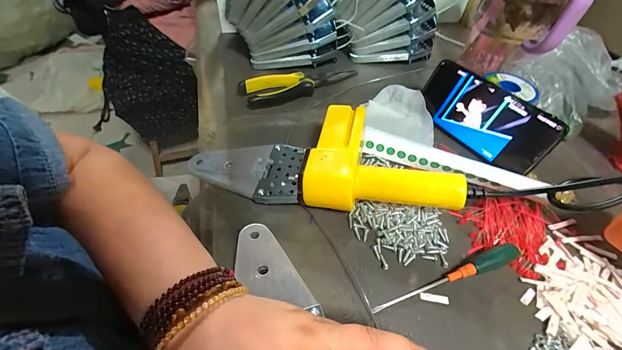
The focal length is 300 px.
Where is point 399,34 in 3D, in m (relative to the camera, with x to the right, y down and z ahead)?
(0.144, -0.228, 0.483)

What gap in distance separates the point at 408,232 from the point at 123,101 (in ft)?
3.11

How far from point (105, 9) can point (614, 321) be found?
1.08 metres

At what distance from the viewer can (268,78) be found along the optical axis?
418mm

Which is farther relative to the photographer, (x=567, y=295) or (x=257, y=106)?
(x=257, y=106)

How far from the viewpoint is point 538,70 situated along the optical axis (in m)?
0.41

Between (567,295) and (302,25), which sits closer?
(567,295)

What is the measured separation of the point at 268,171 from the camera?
310mm

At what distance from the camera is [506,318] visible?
25.0 cm

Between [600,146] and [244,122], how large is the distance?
1.555 feet

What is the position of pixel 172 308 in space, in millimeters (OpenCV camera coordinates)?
(-81, 78, 172)

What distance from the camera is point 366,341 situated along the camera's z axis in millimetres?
172

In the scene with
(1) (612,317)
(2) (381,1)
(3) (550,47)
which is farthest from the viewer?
(2) (381,1)

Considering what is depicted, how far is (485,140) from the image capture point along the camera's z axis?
0.37 m

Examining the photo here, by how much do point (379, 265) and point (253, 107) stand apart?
25.8cm

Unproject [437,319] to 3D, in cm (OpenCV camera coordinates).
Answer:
(10.5, 12.0, 24.6)

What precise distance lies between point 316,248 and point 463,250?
145 mm

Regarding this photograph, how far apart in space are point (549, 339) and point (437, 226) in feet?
0.39

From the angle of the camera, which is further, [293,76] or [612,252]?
[293,76]

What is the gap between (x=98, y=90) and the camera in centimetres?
160.0

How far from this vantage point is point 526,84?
0.38 metres

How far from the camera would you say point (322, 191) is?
0.28 meters

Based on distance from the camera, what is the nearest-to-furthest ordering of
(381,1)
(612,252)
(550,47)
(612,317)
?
(612,317) → (612,252) → (550,47) → (381,1)
